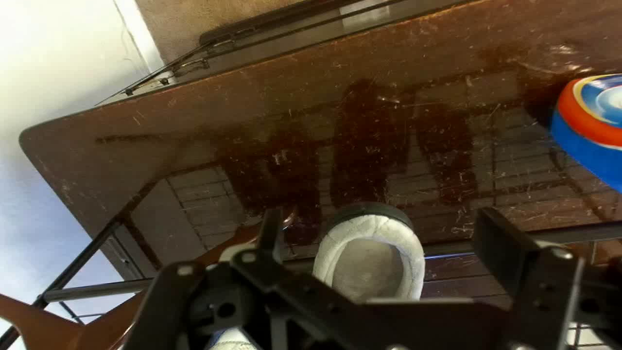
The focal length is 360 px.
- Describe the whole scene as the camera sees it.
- A scratched, shiny dark brown wooden surface stretches across the view, with a thin black metal frame around it. A rounded blue and orange object sits on it at the right, and a soft item with a fluffy pale rim is near the bottom centre. The black gripper reaches in from the bottom edge.
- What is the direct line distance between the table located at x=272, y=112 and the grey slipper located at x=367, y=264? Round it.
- 22 cm
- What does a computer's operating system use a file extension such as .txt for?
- It uses the extension to tell what type of file it is and which program should open it.
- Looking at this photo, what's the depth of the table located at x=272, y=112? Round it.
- 43 cm
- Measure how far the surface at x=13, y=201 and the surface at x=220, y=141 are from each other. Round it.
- 50 cm
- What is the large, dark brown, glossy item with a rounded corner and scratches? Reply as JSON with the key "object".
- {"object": "wooden tabletop"}
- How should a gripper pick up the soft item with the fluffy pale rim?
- Gently pinch its fluffy rim
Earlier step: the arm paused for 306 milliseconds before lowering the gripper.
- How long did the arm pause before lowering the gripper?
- The arm paused for 306 milliseconds.
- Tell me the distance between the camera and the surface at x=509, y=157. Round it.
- 42 cm
